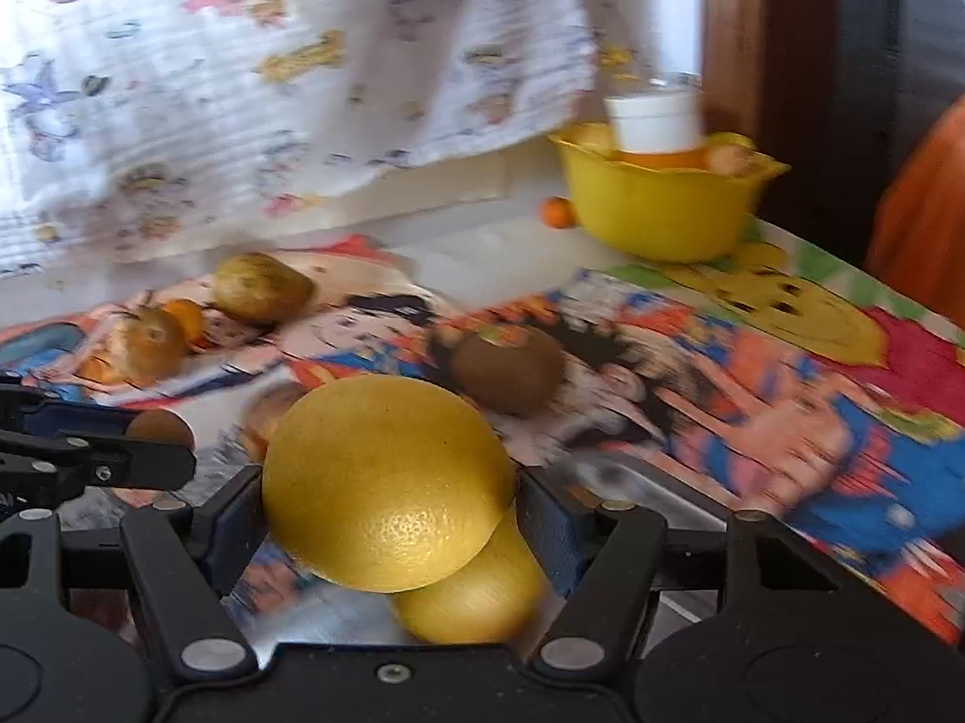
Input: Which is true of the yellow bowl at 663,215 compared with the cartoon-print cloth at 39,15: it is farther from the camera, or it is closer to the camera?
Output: farther
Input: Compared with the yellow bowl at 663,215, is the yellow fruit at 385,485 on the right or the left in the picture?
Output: left
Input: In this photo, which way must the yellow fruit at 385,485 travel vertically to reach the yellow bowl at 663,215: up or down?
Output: up
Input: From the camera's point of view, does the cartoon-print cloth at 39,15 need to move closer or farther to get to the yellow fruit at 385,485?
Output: closer
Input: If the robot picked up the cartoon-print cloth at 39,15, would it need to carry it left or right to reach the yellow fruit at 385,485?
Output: right
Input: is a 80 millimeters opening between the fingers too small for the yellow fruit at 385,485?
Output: no
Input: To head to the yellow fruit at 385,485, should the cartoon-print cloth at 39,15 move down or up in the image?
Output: down
